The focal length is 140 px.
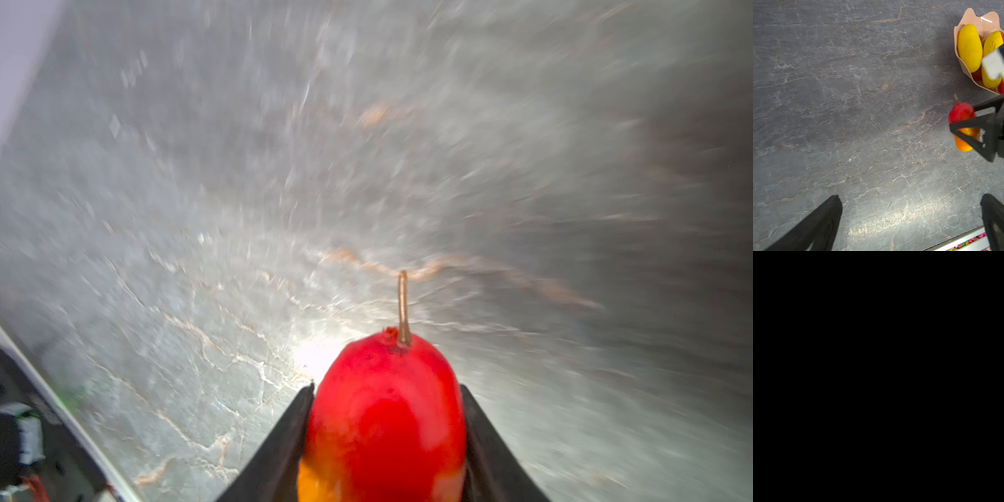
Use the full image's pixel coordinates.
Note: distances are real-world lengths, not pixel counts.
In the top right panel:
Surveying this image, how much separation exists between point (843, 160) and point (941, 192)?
22.7cm

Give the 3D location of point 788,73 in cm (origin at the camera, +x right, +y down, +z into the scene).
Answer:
(-17.6, -9.8, 32.8)

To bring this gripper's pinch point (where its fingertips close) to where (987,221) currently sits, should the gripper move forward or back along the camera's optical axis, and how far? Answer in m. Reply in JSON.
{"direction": "back", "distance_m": 0.019}

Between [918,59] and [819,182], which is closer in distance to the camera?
[819,182]

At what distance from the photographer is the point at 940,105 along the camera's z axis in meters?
0.349

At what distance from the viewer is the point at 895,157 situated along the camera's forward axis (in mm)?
313

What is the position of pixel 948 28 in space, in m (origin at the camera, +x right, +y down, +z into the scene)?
(0.220, -0.285, 0.404)

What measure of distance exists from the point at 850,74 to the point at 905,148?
0.659 feet

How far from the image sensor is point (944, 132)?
33.5 cm

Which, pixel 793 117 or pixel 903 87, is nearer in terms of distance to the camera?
pixel 793 117

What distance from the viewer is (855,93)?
1.092ft

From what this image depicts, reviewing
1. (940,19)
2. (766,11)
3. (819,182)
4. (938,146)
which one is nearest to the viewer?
(819,182)

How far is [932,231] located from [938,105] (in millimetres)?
273

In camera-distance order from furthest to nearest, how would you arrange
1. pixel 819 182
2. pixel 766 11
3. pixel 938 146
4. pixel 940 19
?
pixel 940 19 > pixel 766 11 > pixel 938 146 > pixel 819 182

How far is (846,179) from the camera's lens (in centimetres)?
29.8

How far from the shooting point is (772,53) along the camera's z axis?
33.3cm

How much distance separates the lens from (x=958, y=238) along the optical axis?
29.5cm

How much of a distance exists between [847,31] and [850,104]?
17.5cm

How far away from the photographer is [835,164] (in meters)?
0.301

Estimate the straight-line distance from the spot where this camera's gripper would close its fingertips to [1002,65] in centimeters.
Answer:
17.5

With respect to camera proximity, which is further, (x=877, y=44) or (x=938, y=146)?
(x=877, y=44)

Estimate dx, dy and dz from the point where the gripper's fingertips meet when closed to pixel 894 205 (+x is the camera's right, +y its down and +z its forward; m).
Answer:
(0.017, 0.105, 0.202)

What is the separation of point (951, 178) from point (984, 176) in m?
0.098

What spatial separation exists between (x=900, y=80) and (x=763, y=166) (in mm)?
309

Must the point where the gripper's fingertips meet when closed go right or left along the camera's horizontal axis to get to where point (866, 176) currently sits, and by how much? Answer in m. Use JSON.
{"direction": "left", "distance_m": 0.040}

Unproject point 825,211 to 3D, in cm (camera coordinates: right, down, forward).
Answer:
(-2.9, 4.6, 9.0)

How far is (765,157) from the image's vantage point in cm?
29.5
